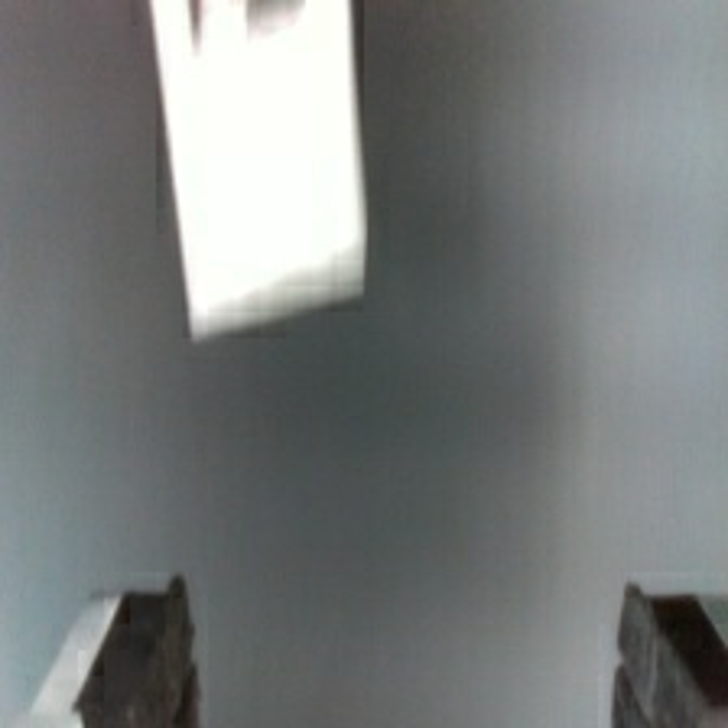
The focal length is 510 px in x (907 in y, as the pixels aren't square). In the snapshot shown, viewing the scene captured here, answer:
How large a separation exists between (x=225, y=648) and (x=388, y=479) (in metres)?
0.047

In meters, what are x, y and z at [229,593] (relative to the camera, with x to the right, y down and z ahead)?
(-0.035, 0.033, 0.128)

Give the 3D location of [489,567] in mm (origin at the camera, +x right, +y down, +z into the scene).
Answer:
(30, 30, 130)

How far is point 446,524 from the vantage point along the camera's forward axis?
0.421ft

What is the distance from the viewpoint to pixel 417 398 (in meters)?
0.125

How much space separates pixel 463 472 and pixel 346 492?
0.096 ft

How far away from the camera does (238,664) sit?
0.130 m

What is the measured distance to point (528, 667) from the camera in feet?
0.434

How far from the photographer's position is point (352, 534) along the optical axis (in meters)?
0.128

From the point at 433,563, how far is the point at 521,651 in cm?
2.6

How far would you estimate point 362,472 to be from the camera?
0.416 ft

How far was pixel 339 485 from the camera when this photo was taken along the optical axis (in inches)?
5.00

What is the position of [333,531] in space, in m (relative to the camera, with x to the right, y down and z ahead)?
(-0.009, 0.024, 0.128)

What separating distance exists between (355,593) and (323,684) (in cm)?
1.6

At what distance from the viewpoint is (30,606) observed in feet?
0.420

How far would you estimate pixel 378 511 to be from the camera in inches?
5.03

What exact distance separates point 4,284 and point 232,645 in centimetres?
7.2
